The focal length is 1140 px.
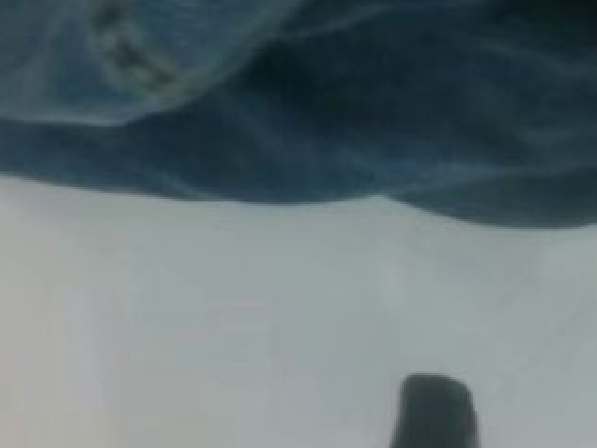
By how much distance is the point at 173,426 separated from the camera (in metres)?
0.284

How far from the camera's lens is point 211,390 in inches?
10.77

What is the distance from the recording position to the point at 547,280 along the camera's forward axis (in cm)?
21.2

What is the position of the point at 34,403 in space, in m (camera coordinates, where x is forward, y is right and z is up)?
(0.322, -0.072, -0.049)

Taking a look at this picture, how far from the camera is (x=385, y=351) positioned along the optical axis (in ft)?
0.781

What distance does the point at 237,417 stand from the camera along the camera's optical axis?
269 mm

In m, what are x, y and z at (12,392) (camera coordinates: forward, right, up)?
(0.328, -0.080, -0.047)

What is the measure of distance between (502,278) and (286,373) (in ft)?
0.201

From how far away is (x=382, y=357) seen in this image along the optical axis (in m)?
0.239

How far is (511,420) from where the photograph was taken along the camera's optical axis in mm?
222

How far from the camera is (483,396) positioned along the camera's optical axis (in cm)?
22.5

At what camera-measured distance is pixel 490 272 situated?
0.219 metres

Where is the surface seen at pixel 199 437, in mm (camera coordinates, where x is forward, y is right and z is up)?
(278, -23, -51)
